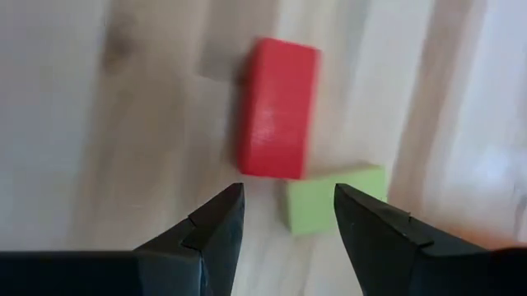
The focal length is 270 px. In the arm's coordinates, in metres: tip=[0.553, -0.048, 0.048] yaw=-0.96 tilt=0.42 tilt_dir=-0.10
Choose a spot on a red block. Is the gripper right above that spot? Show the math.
Red block: pixel (278, 91)
Going straight down, the gripper lands at: (264, 178)
Gap right in the picture: about -0.003 m
Gap up in the picture: about 0.043 m
Picture right, in the arm's axes = (cos(yaw), sin(yaw)) = (cos(-0.96), sin(-0.96)) = (0.574, -0.819)
Picture up, in the arm's axes = (-sin(yaw), cos(yaw)) = (0.819, 0.574)
Move = gap right * picture right + gap up * picture up = -0.003 * (0.574, -0.819) + 0.043 * (0.819, 0.574) = (0.033, 0.027) m
Target = tip + move = (0.553, -0.048) + (0.033, 0.027) = (0.586, -0.021) m
Distance to move = sqrt(0.033^2 + 0.027^2) = 0.043 m
Lined up (within 0.02 m)? 0.043 >= 0.02, so no
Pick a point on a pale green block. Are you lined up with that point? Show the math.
Pale green block: pixel (310, 192)
Going straight down, the gripper lands at: (264, 178)
Gap right in the picture: about 0.021 m
Gap up in the picture: about -0.006 m
Picture right, in the arm's axes = (cos(yaw), sin(yaw)) = (cos(-0.96), sin(-0.96)) = (0.574, -0.819)
Picture up, in the arm's axes = (-sin(yaw), cos(yaw)) = (0.819, 0.574)
Move = gap right * picture right + gap up * picture up = 0.021 * (0.574, -0.819) + (-0.006) * (0.819, 0.574) = (0.007, -0.021) m
Target = tip + move = (0.553, -0.048) + (0.007, -0.021) = (0.560, -0.069) m
Distance to move = sqrt(0.007^2 + (-0.021)^2) = 0.022 m
Lined up (within 0.02 m)? 0.022 >= 0.02, so no
